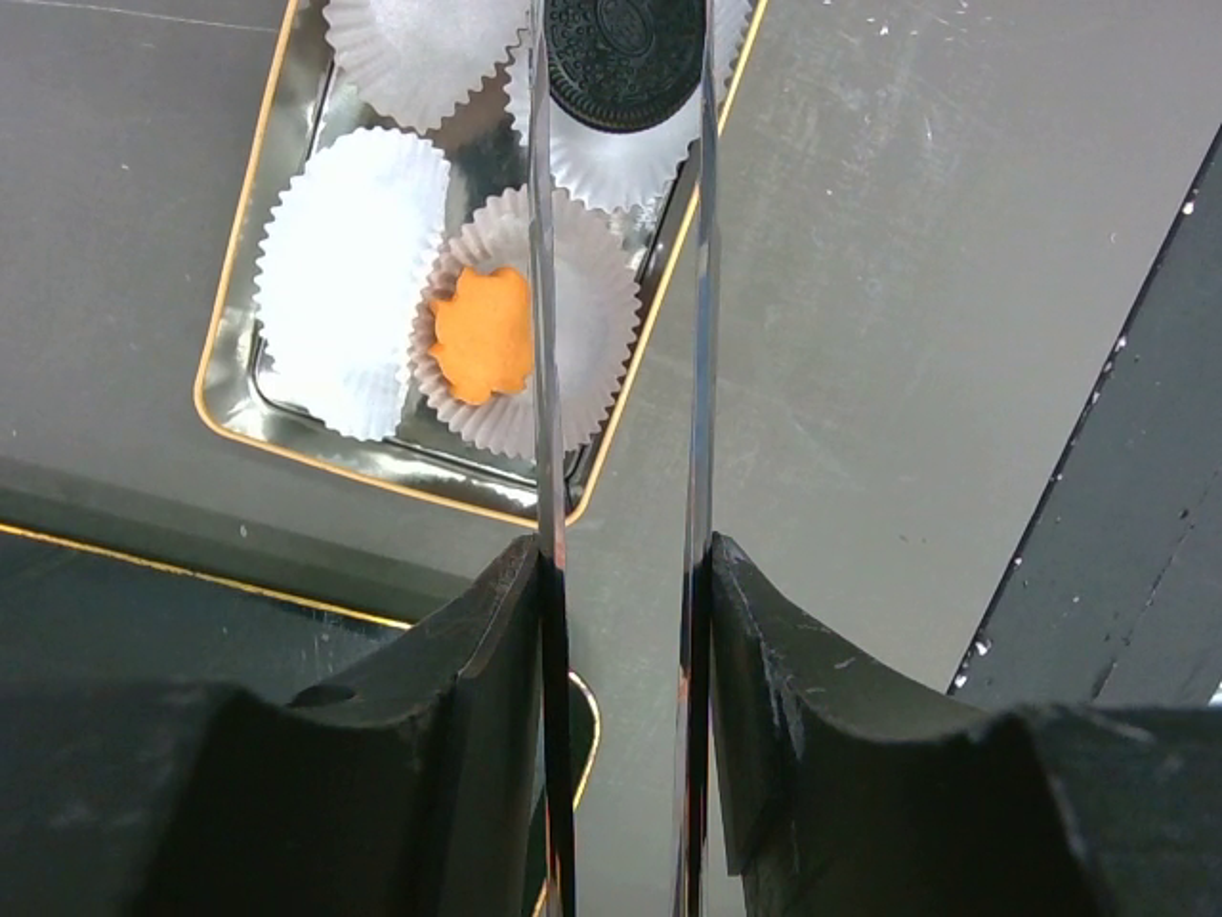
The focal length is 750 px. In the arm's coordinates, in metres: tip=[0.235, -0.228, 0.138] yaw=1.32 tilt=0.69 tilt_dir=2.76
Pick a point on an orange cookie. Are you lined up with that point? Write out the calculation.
Orange cookie: pixel (482, 352)
Where the gripper would land, going straight down: (602, 472)
Offset right in the picture ~ -0.035 m
Offset up in the picture ~ 0.037 m
Picture right, in the arm's axes = (cos(yaw), sin(yaw)) = (cos(1.32), sin(1.32)) = (0.248, 0.969)
Picture up, in the arm's axes = (-sin(yaw), cos(yaw)) = (-0.969, 0.248)
Move = offset right * picture right + offset up * picture up = -0.035 * (0.248, 0.969) + 0.037 * (-0.969, 0.248) = (-0.045, -0.025) m
New position = tip + move = (0.235, -0.228) + (-0.045, -0.025) = (0.190, -0.253) m
Distance to move = sqrt((-0.045)**2 + (-0.025)**2) = 0.051 m
Lined up (within 0.02 m)? 0.051 >= 0.02, so no
